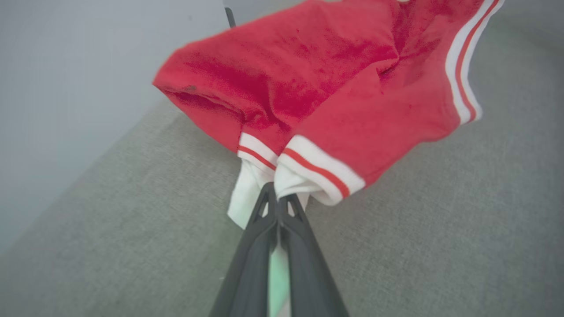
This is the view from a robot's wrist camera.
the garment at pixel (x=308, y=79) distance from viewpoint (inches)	6.2
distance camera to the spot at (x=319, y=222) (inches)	6.0
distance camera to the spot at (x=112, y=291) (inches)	5.7
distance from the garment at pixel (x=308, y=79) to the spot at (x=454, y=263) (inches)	6.2
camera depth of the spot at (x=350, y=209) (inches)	6.1
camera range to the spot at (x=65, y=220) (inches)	7.4
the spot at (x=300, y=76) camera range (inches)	6.2
